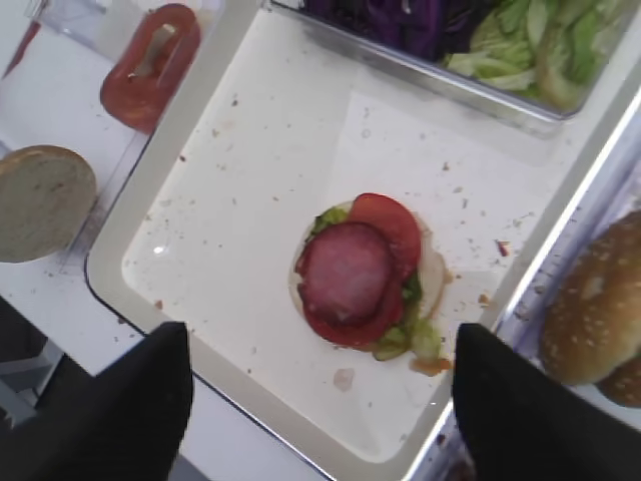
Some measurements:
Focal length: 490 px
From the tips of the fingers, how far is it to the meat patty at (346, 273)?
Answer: 0.149 m
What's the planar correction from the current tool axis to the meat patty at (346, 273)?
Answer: 0.014 m right; 0.048 m down
